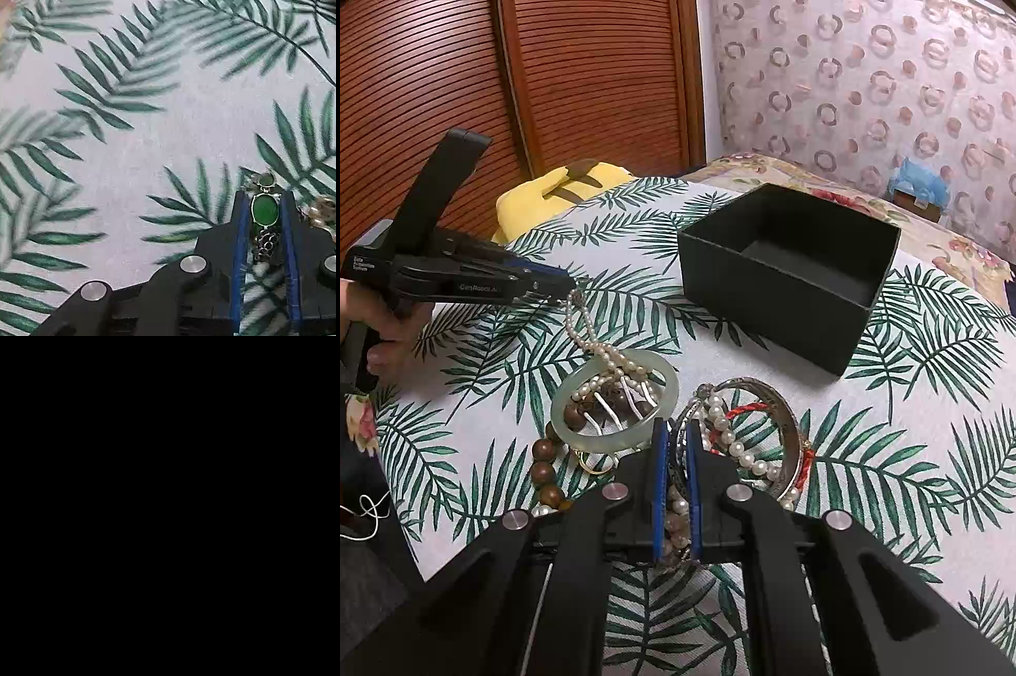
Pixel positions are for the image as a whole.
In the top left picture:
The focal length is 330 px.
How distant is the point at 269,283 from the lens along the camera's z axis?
0.391ft

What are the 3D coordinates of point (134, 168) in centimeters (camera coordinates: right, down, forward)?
(-1.6, 0.0, 15.2)

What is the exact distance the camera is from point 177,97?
166mm

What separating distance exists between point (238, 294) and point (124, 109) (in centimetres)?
11.8

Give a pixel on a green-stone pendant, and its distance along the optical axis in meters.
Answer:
(263,210), 0.115 meters

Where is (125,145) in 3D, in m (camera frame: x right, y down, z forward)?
(-0.021, -0.010, 0.158)

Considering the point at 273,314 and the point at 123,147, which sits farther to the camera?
the point at 123,147

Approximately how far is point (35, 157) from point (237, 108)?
0.110 metres

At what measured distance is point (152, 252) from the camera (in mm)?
134

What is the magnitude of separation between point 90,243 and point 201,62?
111 millimetres

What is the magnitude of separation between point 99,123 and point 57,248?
6.7 centimetres

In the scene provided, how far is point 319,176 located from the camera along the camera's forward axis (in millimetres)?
133

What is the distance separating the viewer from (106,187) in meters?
0.151

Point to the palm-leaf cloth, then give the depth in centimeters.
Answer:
(171, 100), 16.6 centimeters

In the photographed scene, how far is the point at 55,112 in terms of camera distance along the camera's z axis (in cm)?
17.7

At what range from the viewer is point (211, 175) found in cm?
14.4

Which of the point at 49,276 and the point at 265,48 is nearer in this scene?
the point at 49,276

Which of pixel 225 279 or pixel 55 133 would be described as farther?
pixel 55 133

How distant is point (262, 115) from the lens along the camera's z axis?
0.499ft
